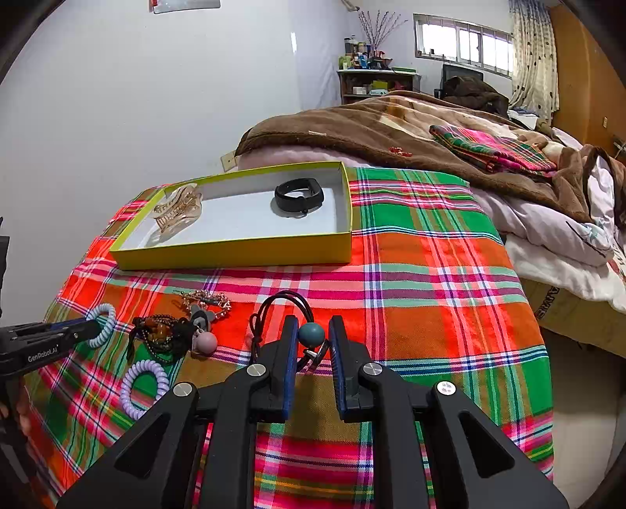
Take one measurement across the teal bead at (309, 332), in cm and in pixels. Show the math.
Actual size ≈ 1.3 cm
Edges: (305, 323), (317, 347)
Size in pixels = √((317 - 305)² + (347 - 323)²) = 27 px
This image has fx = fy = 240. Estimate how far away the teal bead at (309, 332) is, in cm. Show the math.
Depth = focal length × actual size / size in pixels = 240 × 1.3 / 27 = 11.6 cm
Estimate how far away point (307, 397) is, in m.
0.128
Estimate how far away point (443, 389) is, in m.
0.064
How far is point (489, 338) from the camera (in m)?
0.131
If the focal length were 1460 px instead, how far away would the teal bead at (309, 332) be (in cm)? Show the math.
Depth = focal length × actual size / size in pixels = 1460 × 1.3 / 27 = 70.3 cm
